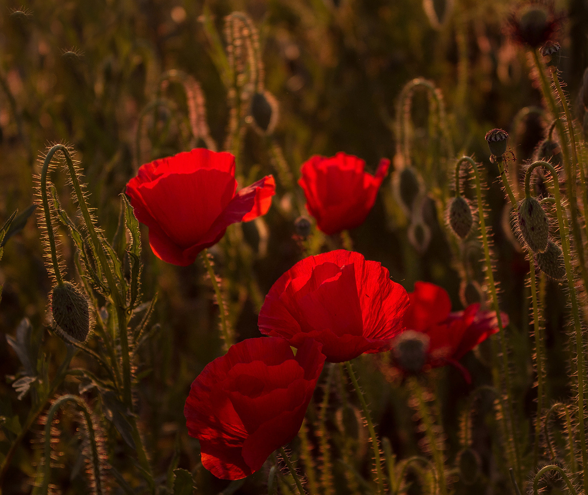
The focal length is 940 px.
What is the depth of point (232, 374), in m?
0.306
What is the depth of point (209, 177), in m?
0.346
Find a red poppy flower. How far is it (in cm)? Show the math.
Location: (336, 306)
Opposite edges: (264, 303), (405, 306)
Size in pixels = sqrt((405 - 264)**2 + (306 - 303)**2) = 141 px
True size ~ 4.8 cm
Depth = focal length * true size / size in pixels = 940 * 4.8 / 141 = 32.0 cm
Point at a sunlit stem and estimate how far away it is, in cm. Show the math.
Location: (495, 304)
Opposite edges: (467, 156), (519, 480)
Size in pixels = sqrt((519 - 467)**2 + (480 - 156)**2) = 328 px
True size ~ 12.7 cm
Depth = focal length * true size / size in pixels = 940 * 12.7 / 328 = 36.4 cm
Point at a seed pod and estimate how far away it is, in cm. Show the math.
Location: (70, 312)
Opposite edges: (62, 283), (79, 341)
Size in pixels = sqrt((79 - 62)**2 + (341 - 283)**2) = 60 px
True size ~ 2.2 cm
Depth = focal length * true size / size in pixels = 940 * 2.2 / 60 = 34.5 cm
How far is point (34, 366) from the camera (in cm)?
37.3
